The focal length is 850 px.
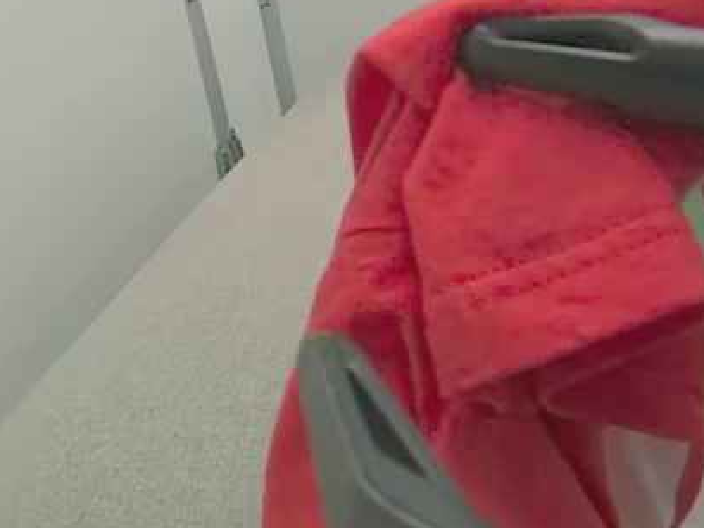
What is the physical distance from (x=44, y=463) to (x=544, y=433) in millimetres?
356

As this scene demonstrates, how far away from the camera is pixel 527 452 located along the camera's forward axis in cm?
17.1

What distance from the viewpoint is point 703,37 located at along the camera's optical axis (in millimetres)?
153

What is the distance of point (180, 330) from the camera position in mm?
547

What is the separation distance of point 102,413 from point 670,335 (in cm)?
38.9

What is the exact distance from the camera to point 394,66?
169 millimetres

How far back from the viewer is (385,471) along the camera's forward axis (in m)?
0.084

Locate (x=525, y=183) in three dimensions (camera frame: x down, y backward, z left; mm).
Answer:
(-14, -161, -30)

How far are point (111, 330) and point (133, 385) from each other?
111mm

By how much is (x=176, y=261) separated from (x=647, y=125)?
54.7cm

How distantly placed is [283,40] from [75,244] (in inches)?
24.39

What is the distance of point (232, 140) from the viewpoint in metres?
1.594

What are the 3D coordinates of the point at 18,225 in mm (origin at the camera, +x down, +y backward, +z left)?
(-49, -959, 395)

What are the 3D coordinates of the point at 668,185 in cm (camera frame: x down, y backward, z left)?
(-1.3, -16.0, -5.3)

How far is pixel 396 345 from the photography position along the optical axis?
0.560ft

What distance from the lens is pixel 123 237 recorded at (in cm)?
120.7

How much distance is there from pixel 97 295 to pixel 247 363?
2.276 feet

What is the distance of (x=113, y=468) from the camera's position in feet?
1.410
